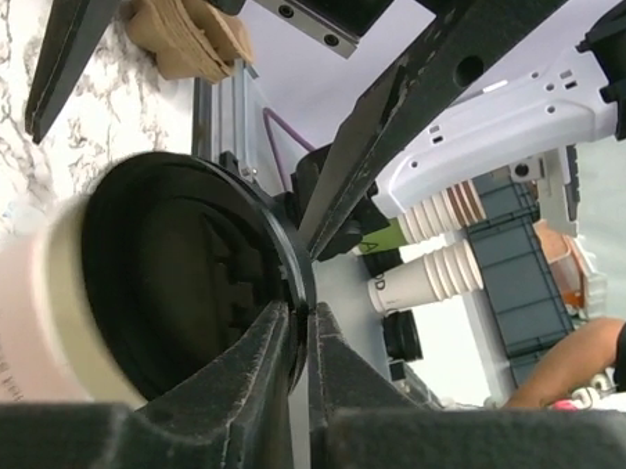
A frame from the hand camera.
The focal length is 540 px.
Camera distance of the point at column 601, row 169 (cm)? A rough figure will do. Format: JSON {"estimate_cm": 255}
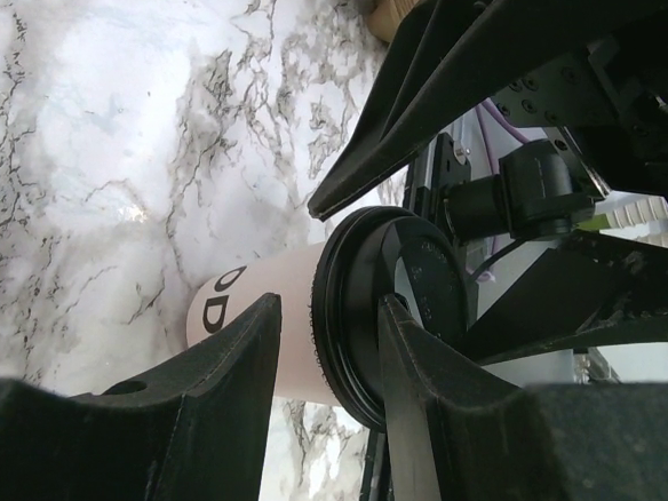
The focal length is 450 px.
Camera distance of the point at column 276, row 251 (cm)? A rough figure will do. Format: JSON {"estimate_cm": 29}
